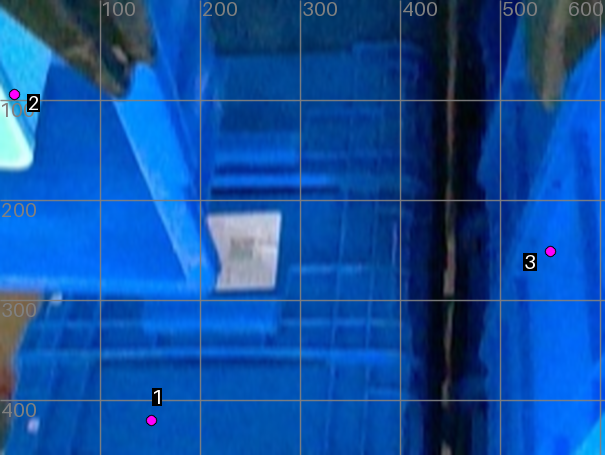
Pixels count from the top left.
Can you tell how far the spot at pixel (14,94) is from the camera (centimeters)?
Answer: 51.4cm
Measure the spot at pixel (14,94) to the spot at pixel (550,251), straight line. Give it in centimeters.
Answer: 30.3cm
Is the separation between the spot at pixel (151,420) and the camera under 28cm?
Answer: no
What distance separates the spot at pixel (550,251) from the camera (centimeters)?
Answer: 46.8cm
